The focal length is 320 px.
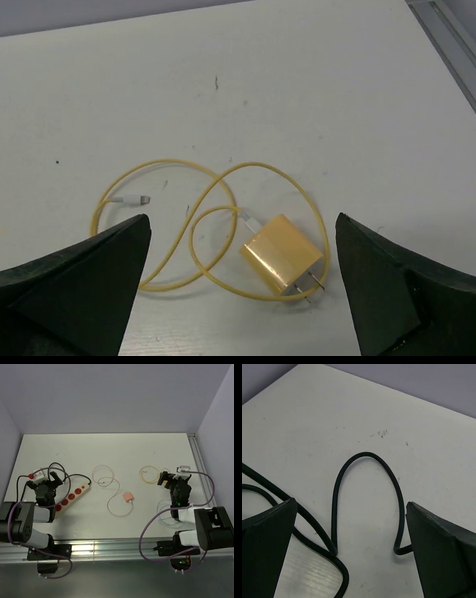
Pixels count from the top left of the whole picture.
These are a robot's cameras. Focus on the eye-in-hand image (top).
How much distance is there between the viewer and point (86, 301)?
0.316 feet

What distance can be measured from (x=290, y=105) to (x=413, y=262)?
26.0 centimetres

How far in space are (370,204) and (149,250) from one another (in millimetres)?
180

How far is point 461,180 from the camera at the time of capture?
25.5cm

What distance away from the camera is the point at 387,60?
0.35m

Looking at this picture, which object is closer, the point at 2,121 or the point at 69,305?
the point at 69,305

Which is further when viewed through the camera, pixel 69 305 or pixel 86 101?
pixel 86 101

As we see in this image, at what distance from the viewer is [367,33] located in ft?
1.25

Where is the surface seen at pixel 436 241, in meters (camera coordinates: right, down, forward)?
(0.147, 0.047, 0.230)

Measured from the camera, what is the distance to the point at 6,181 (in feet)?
1.06

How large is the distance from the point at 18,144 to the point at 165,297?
0.25 meters

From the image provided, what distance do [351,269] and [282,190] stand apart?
155 mm

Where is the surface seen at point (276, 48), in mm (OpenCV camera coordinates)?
(47, -155, 386)

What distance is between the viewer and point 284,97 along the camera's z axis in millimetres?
337

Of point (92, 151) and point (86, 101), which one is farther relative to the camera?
point (86, 101)

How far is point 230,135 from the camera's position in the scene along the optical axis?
31.7cm

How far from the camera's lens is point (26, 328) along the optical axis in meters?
0.07

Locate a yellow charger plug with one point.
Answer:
(284,257)
